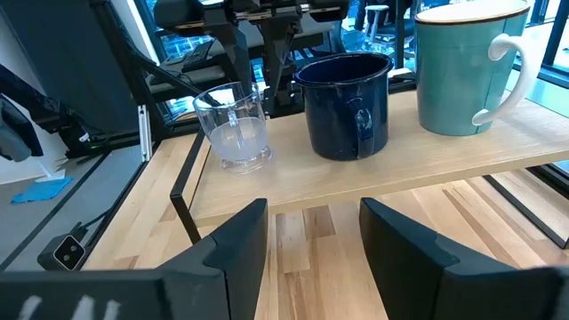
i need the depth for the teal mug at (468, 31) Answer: About 24.7 centimetres from the camera.
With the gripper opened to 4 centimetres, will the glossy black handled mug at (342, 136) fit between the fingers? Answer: No
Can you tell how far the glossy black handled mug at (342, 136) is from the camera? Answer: The camera is 28.9 centimetres from the glossy black handled mug at (342, 136).
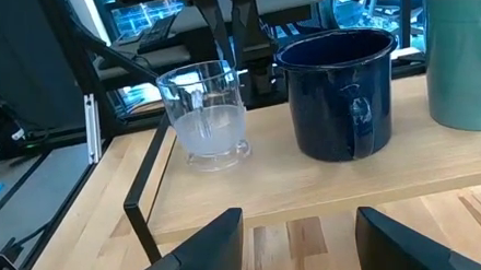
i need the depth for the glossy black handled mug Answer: About 28.2 centimetres from the camera.
